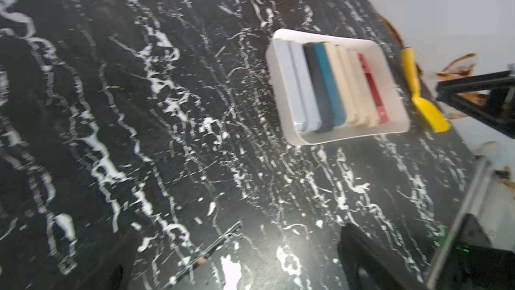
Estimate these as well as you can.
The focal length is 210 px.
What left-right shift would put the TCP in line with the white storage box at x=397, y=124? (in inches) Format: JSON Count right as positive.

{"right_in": 11.9}

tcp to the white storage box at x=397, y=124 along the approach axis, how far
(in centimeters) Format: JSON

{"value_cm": 28.8}

